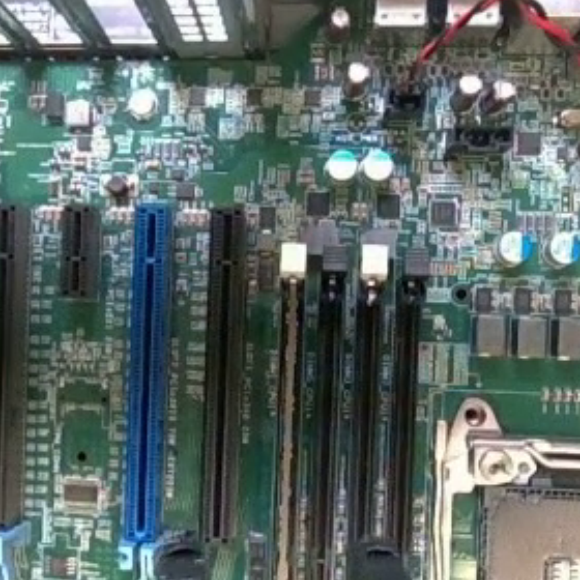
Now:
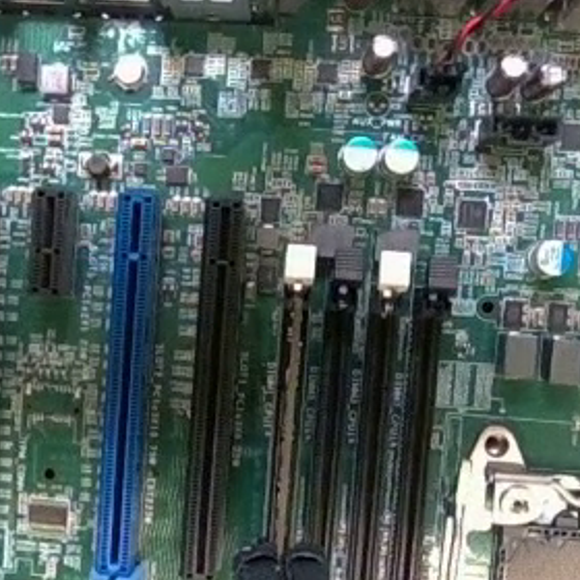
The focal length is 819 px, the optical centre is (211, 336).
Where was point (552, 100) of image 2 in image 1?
[507, 112]
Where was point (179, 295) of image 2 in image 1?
[190, 294]
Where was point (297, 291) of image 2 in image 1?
[292, 284]
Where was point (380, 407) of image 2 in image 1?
[369, 385]
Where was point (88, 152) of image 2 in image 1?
[108, 174]
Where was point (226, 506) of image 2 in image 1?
[238, 479]
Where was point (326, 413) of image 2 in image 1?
[323, 392]
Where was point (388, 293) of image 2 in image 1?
[371, 282]
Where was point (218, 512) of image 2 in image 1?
[231, 484]
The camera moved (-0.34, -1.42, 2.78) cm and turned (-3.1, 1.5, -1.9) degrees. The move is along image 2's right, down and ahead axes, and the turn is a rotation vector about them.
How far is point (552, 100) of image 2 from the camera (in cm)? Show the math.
In image 1: (507, 112)
Lens distortion: small
Corrected for the turn = (507, 112) rotated by (3.1, -1.5, 1.9) degrees = (496, 76)
Shift in x = 496 - 552 = -56 px
Pixels from centre = 496 - 211 = 285 px
Depth = (focal length × move right - pixels from centre × move ahead) / shift = (819 × (-0.34) - 285 × 2.78) / (-56) = (-278.46 - 792.3) / (-56) = -1070.76 / (-56) = 19.1 cm
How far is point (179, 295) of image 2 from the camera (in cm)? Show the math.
In image 1: (190, 294)
Lens distortion: small
Corrected for the turn = (190, 294) rotated by (3.1, -1.5, 1.9) degrees = (171, 248)
Shift in y = 248 - 295 = -47 px
Pixels from centre = 248 - 336 = -88 px
Depth = (focal length × move down - pixels from centre × move ahead) / shift = (819 × (-1.42) - (-88) × 2.78) / (-47) = (-1162.98 - (-244.64)) / (-47) = -918.34 / (-47) = 19.5 cm
